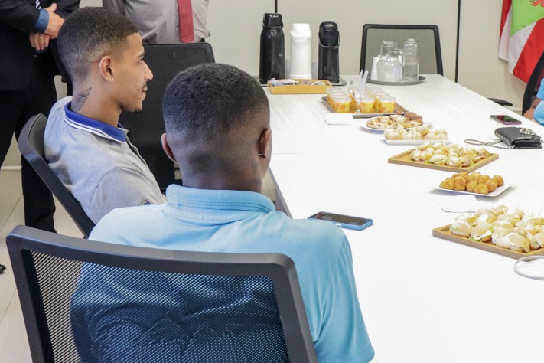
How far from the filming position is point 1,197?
17.1ft

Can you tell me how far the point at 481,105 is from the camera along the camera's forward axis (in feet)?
13.4

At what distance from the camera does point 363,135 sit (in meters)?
3.40

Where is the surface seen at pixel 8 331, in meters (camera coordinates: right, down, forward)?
(-0.94, 0.54, 3.42)

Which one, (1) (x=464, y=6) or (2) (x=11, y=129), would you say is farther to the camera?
(1) (x=464, y=6)

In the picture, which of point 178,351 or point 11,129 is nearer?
point 178,351

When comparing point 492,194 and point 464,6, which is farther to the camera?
point 464,6

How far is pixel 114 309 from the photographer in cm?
125

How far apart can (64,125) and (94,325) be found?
0.92 metres

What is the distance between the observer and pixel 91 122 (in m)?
2.13

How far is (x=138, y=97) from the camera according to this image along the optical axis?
2.34m

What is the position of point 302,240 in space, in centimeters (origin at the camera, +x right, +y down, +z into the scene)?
(5, 9, 133)

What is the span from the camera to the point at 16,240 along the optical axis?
1260 mm

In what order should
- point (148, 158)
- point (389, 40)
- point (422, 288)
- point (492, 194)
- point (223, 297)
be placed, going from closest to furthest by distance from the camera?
point (223, 297) → point (422, 288) → point (492, 194) → point (148, 158) → point (389, 40)

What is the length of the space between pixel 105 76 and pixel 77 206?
410mm

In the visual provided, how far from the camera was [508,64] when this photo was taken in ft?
19.0

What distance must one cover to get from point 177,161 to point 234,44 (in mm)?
4222

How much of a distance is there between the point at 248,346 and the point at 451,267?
83 centimetres

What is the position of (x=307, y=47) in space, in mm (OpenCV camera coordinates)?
(187, -705, 4740)

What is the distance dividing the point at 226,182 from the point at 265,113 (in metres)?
0.13

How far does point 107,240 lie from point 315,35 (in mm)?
4327

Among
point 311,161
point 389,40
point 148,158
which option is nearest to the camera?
point 311,161

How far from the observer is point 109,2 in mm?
4464
